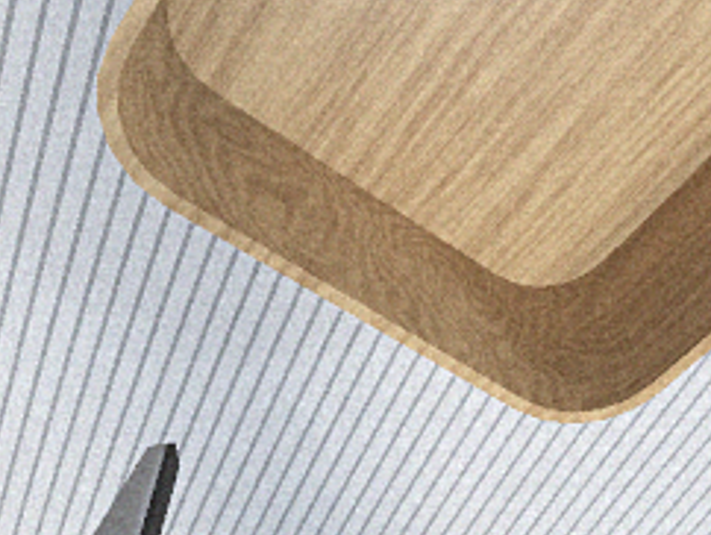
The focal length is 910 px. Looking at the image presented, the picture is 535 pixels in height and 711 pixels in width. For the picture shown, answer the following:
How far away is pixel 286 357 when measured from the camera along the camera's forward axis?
390mm

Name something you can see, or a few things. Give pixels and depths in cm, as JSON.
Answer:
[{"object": "bin", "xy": [615, 16], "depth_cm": 30.5}]

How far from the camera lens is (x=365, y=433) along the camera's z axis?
0.414 m

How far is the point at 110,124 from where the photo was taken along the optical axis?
0.248 meters

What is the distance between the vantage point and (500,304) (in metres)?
0.344

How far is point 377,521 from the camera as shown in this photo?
0.446 m

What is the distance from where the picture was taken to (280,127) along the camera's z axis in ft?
1.080
